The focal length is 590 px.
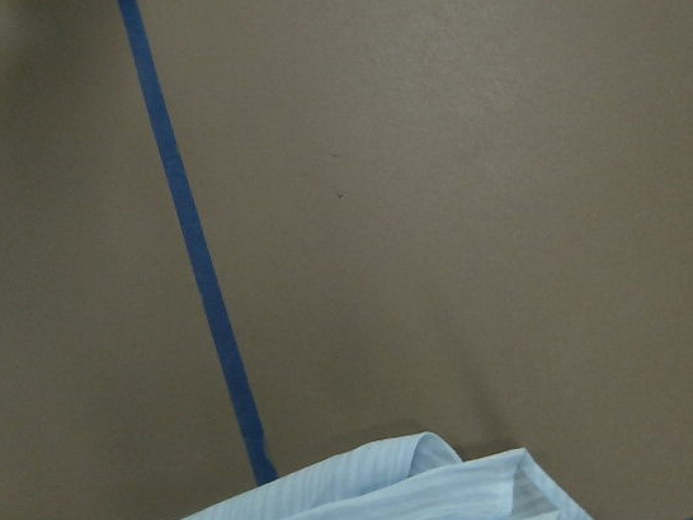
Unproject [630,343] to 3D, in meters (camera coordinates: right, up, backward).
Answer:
(0.121, -0.036, -0.252)

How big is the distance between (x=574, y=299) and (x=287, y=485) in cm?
14.9

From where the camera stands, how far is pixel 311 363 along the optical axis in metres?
0.265

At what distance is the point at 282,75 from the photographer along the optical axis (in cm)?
30.1

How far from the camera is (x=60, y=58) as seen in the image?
1.047ft

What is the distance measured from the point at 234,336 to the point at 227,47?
15.2 cm

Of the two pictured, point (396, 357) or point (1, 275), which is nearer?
point (396, 357)

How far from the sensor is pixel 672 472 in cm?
23.6

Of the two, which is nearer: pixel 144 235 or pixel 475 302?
pixel 475 302

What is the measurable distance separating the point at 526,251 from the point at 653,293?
0.056 m

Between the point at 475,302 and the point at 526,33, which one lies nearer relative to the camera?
the point at 475,302

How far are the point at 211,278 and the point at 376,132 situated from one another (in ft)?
0.351

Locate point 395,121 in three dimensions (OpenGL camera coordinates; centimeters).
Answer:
(2.4, 6.8, -28.9)

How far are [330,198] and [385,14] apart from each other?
102 mm

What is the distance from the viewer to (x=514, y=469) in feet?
0.802

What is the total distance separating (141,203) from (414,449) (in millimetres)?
176

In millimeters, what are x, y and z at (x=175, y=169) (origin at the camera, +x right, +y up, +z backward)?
(-86, 46, -295)

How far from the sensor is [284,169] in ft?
0.948

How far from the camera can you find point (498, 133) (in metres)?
0.282

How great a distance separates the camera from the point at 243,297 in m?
0.276

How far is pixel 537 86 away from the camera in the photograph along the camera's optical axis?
0.937ft
